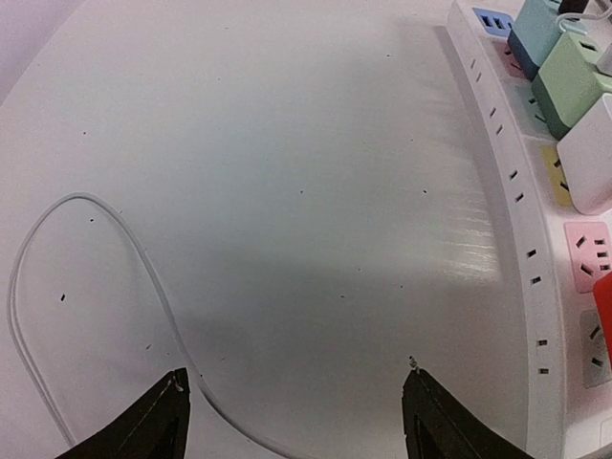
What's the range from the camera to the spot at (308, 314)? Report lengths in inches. 5.6
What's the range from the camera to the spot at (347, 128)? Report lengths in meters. 0.179
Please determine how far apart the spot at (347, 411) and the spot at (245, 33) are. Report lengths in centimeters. 25.7
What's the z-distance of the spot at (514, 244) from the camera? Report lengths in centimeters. 14.4
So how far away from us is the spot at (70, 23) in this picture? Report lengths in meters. 0.287
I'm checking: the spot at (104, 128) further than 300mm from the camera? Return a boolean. False
